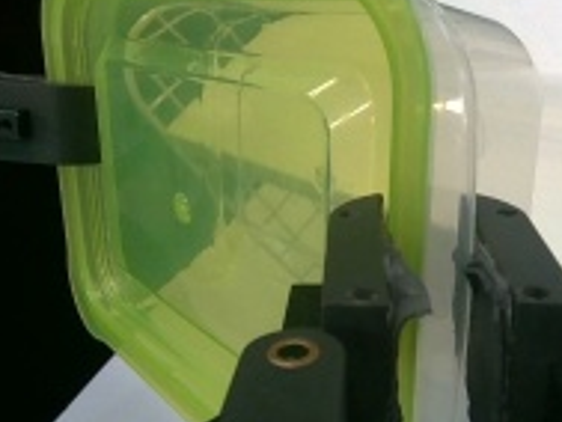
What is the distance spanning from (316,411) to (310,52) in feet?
0.374

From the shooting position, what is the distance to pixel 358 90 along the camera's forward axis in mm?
151

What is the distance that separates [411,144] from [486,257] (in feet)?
0.064

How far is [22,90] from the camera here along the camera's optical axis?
0.649 ft

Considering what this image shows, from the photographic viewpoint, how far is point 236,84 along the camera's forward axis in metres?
0.177

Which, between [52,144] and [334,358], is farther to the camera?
[52,144]

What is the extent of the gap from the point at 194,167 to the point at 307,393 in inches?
5.48

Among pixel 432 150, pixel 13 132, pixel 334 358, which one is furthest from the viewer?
pixel 13 132

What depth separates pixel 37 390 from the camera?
1.274 meters

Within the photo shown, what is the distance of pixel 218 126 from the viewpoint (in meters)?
0.186

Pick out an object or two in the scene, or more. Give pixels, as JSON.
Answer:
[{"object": "green-lidded clear container", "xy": [230, 170]}]

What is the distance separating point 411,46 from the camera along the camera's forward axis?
0.298 ft

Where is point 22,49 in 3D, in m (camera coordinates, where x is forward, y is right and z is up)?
(1.114, -0.414, 0.264)

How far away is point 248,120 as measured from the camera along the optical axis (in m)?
0.179

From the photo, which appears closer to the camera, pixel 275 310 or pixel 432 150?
pixel 432 150

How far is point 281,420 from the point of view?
60 mm

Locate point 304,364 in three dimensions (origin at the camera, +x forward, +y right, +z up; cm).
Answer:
(6.8, 0.3, -1.6)

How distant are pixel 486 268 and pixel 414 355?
0.064 ft
